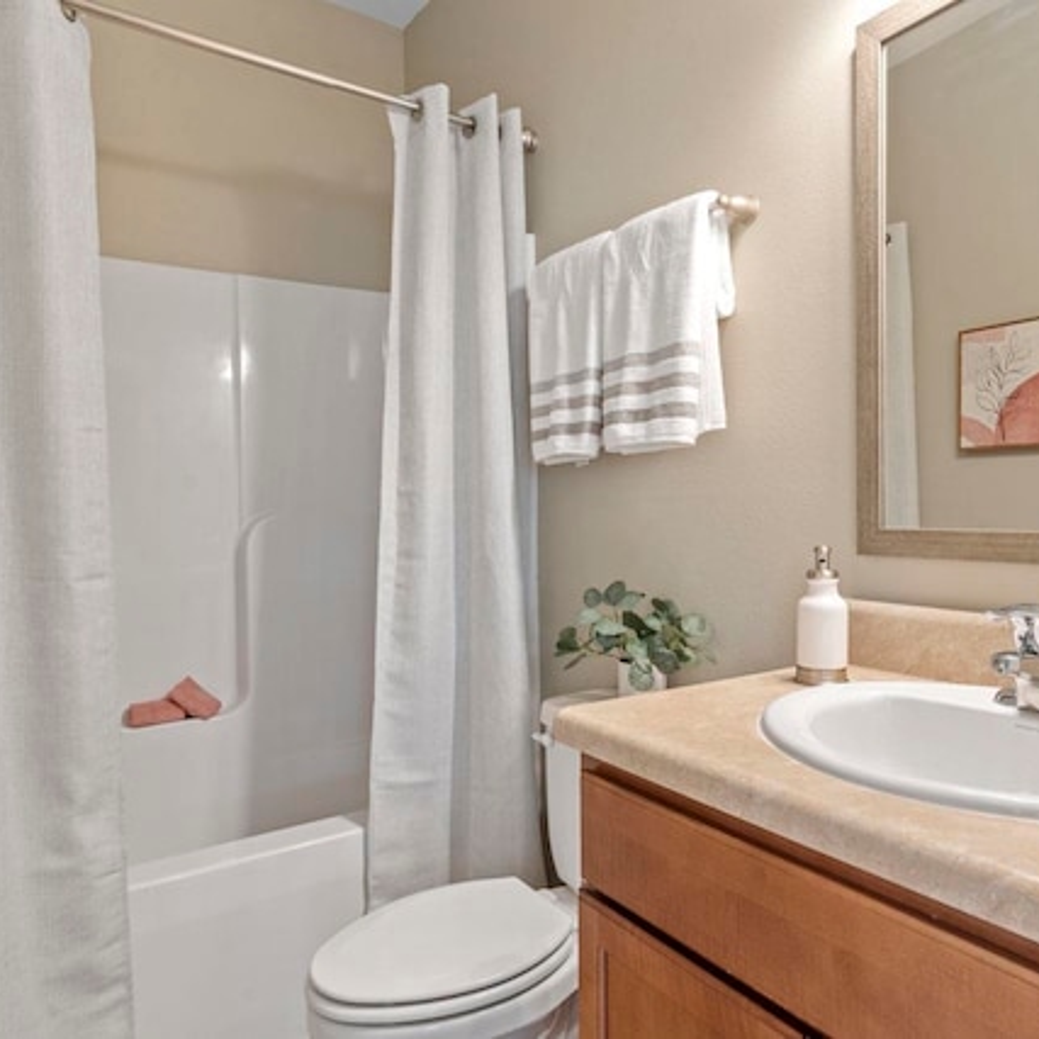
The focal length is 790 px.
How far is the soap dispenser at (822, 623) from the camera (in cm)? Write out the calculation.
Edge pixels: (822, 544), (822, 684)
True span: about 18.4 cm
Span in the image = 684 - 544 = 140 px
Distance from the camera = focal length * true span / span in the image = 790 * 18.4 / 140 = 103.8 cm
